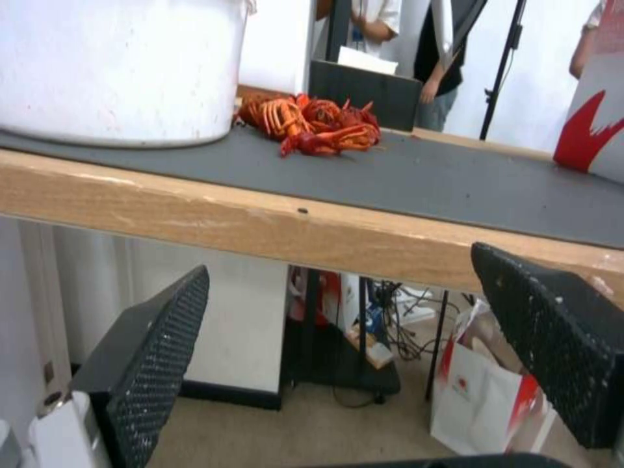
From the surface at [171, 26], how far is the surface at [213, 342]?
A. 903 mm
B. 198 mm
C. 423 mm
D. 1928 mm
A
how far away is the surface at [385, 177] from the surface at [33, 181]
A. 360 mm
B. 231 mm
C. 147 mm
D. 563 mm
B
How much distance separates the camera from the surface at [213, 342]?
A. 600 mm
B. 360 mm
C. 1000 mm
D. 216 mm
C
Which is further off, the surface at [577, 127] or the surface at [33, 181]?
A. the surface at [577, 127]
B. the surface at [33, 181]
A
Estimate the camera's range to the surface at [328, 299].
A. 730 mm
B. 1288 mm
B
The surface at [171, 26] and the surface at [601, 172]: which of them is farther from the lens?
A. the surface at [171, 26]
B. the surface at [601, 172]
B
